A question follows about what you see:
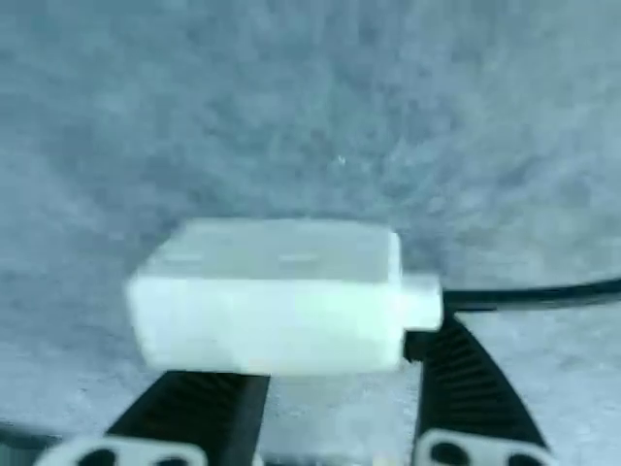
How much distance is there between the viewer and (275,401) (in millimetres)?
161

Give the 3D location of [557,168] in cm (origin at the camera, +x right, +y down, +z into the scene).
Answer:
(4.8, -1.3, 8.9)

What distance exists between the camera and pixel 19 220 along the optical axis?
106 millimetres

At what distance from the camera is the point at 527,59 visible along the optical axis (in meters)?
0.076

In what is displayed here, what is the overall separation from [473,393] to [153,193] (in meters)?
0.081

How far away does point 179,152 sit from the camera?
9.2cm

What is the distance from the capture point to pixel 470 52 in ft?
0.249

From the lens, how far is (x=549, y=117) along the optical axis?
83 millimetres

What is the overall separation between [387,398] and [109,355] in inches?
3.76

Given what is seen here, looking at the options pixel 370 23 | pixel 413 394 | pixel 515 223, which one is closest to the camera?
pixel 370 23

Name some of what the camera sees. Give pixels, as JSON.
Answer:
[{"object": "white outlet socket", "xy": [271, 291]}]

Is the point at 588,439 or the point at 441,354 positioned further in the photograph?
the point at 588,439

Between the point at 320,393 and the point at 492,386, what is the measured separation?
0.079m

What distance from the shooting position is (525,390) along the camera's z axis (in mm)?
147

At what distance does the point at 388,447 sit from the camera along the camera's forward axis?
18.1 centimetres

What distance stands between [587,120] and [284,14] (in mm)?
59

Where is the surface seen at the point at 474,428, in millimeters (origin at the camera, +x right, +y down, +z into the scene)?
(28, 36, 81)
